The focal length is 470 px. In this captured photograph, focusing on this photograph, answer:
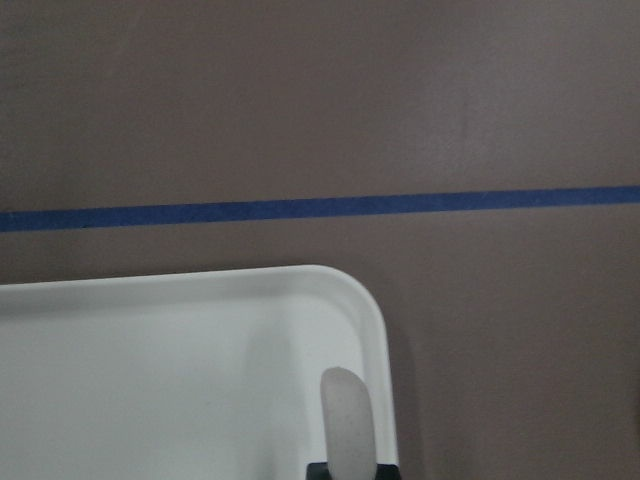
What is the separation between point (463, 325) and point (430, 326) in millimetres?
16

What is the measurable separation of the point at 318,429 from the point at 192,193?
12.5 centimetres

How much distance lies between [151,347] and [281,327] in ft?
0.191

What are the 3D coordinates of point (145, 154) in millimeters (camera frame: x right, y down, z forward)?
(-87, -44, 232)

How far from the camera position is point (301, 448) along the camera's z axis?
200 mm

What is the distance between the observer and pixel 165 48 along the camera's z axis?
249 mm

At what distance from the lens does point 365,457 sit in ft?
0.451

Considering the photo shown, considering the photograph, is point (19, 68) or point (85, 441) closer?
point (85, 441)

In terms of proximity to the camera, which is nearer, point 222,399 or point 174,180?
point 222,399

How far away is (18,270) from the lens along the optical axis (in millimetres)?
211

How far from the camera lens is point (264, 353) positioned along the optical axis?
0.210 metres

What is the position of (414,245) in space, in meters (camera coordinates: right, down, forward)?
(0.046, 0.001, 0.229)

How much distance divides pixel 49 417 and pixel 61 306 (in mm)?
47

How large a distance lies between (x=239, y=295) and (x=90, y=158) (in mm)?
101

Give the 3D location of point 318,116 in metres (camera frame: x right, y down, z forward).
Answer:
(-0.001, -0.066, 0.245)

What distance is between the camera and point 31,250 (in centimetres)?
21.5

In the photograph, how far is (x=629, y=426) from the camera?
0.215 meters

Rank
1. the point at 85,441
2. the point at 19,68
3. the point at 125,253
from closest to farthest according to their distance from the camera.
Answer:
the point at 85,441 < the point at 125,253 < the point at 19,68

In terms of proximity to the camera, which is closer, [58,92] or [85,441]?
[85,441]

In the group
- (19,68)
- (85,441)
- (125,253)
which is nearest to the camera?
(85,441)

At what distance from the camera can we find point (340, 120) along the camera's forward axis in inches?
9.66

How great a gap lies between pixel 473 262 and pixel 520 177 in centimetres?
5.6

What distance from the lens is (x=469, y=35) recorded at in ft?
0.880
